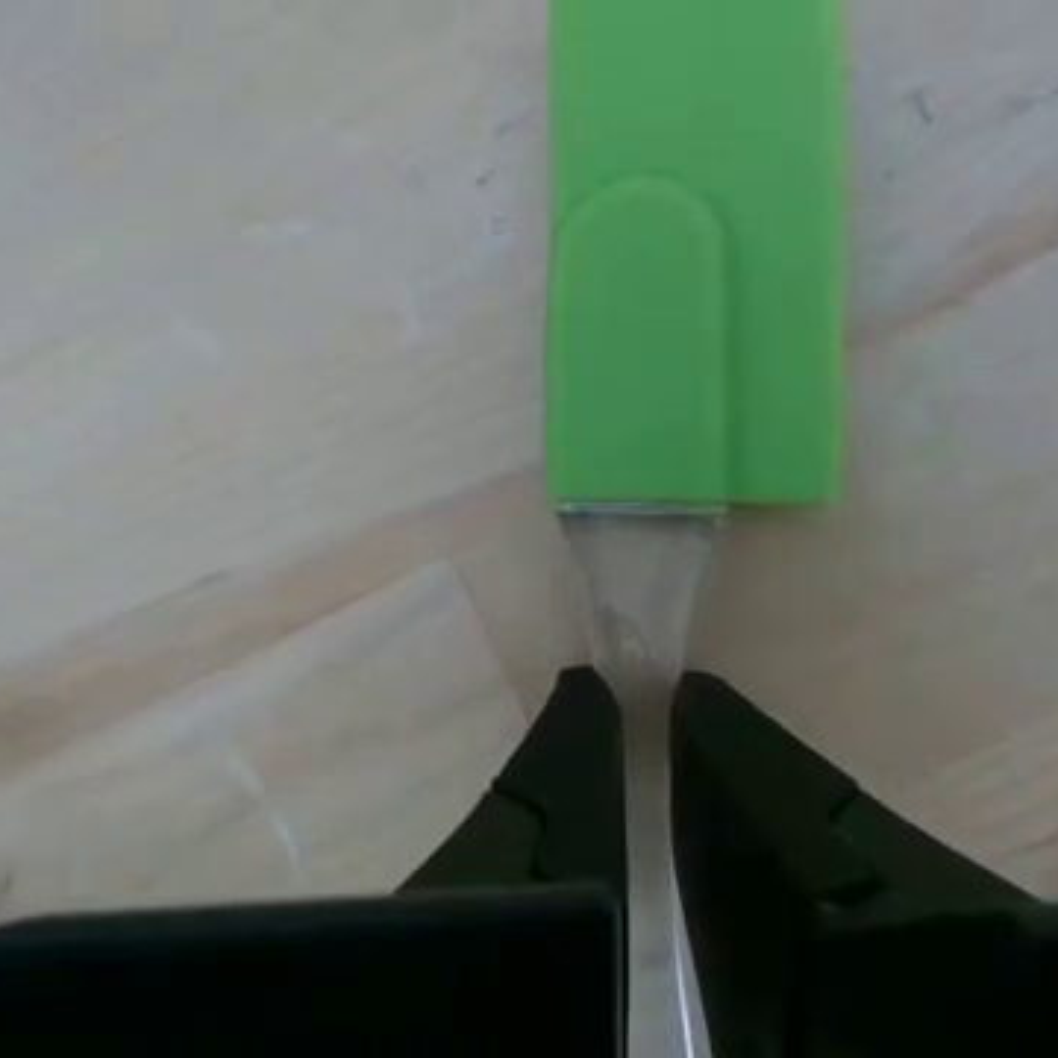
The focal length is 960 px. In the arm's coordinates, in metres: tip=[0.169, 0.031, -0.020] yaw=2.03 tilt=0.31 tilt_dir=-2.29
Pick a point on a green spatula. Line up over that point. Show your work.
Green spatula: at (692, 280)
Going straight down, the gripper lands at: (642, 701)
Gap right in the image ≈ 0.005 m
Gap up in the image ≈ 0.047 m
Image right, in the arm's axes = (cos(yaw), sin(yaw)) = (cos(2.03), sin(2.03)) = (-0.443, 0.896)
Image up, in the arm's axes = (-sin(yaw), cos(yaw)) = (-0.896, -0.443)
Move = gap right * image right + gap up * image up = 0.005 * (-0.443, 0.896) + 0.047 * (-0.896, -0.443) = (-0.044, -0.016) m
New position = tip + move = (0.169, 0.031) + (-0.044, -0.016) = (0.125, 0.015) m
Distance to move = sqrt((-0.044)^2 + (-0.016)^2) = 0.047 m
Lined up to begin with (within 0.02 m)? 0.047 >= 0.02, so no
